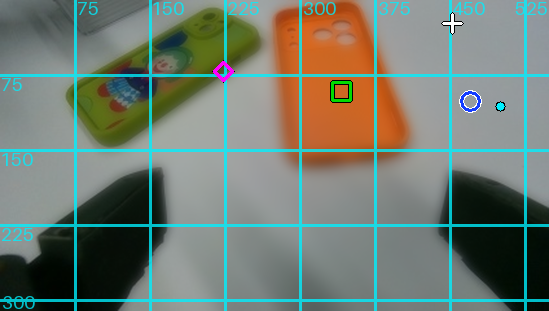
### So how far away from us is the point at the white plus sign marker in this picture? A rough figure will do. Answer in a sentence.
In camera coordinates, the point at the white plus sign marker has a depth of 229 mm.

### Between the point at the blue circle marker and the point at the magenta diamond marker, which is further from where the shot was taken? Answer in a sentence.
Depth comparison of the point at the magenta diamond marker and the point at the blue circle marker: the farther is the point at the magenta diamond marker.

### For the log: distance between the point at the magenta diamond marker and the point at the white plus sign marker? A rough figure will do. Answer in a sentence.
A straight line from the point at the magenta diamond marker to the point at the white plus sign marker would be 192 mm long.

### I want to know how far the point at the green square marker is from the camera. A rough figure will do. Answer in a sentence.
The point at the green square marker sits 200 mm from the camera.

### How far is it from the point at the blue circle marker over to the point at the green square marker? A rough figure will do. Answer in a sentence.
Measured in 3D, the distance from the point at the blue circle marker to the point at the green square marker is 84 mm.

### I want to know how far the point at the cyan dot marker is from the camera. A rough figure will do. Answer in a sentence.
From the lens, the point at the cyan dot marker is about 178 mm away.

